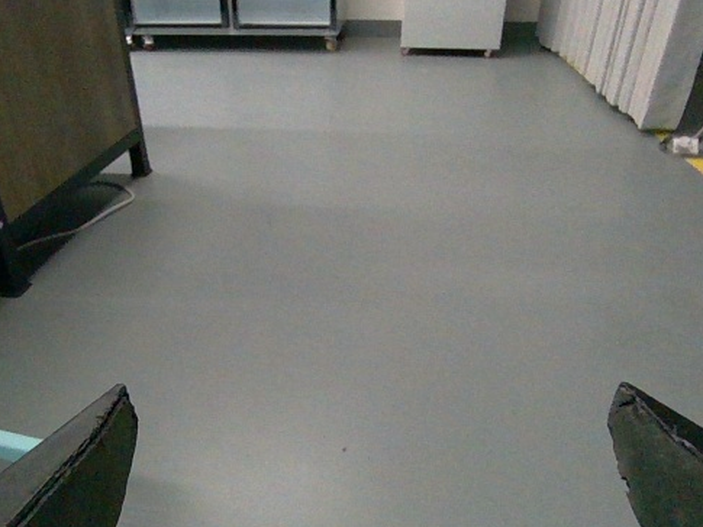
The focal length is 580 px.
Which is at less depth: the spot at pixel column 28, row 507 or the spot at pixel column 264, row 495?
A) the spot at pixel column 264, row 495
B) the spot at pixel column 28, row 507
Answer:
B) the spot at pixel column 28, row 507
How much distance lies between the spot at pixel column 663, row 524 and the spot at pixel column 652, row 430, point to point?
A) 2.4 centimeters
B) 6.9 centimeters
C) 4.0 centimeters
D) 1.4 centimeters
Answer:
D) 1.4 centimeters
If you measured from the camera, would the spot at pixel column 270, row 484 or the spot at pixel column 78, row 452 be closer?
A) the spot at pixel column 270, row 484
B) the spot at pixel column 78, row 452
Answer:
B) the spot at pixel column 78, row 452
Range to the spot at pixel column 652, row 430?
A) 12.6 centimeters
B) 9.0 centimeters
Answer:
B) 9.0 centimeters
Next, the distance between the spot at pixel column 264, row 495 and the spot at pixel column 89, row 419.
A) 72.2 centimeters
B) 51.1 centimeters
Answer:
A) 72.2 centimeters
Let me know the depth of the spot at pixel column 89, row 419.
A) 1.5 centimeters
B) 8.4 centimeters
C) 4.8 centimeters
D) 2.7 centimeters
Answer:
B) 8.4 centimeters
